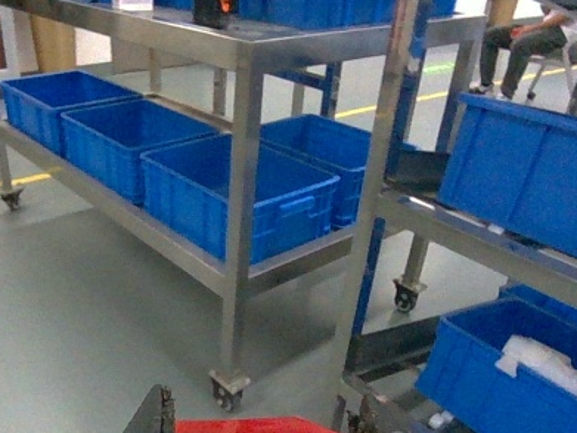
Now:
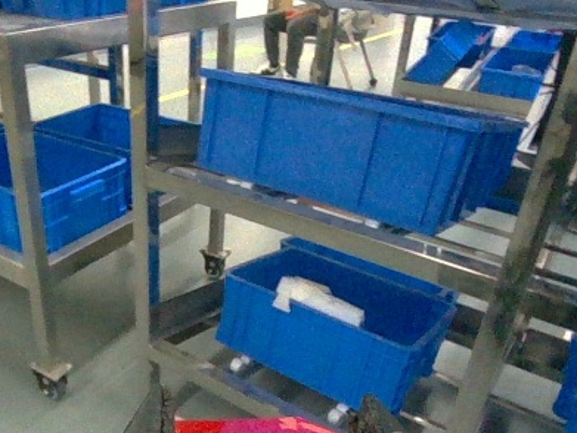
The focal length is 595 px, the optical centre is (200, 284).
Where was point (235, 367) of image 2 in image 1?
[435, 423]
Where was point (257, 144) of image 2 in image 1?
[518, 184]
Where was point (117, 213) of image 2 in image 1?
[320, 232]
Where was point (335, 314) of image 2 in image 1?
[575, 391]
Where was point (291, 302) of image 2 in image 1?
[519, 366]
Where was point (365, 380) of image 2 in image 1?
out of view
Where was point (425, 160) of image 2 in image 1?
out of view
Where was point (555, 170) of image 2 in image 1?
out of view
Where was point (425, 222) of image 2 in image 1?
out of view
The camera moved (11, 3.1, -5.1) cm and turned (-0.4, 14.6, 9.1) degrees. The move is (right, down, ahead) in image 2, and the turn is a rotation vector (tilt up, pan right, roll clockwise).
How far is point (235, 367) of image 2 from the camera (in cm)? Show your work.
Same point in image 1: (435, 423)
Lens distortion: small
Corrected for the turn = (435, 423) rotated by (0.4, -14.6, -9.1) degrees = (290, 385)
Disparity in x = 290 - 235 = 55 px
Pixels from centre = 290 - 200 = 90 px
Depth = (focal length * move right - pixels from centre * move ahead) / disparity = (595 * 11 - 90 * (-5.1)) / 55 = (6545 - (-459)) / 55 = 7004 / 55 = 127.3 cm
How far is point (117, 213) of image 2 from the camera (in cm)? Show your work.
Same point in image 1: (320, 232)
Lens distortion: small
Corrected for the turn = (320, 232) rotated by (0.4, -14.6, -9.1) degrees = (158, 223)
Disparity in x = 158 - 117 = 41 px
Pixels from centre = 158 - 200 = -42 px
Depth = (focal length * move right - pixels from centre * move ahead) / disparity = (595 * 11 - (-42) * (-5.1)) / 41 = (6545 - 214.2) / 41 = 6330.8 / 41 = 154.4 cm
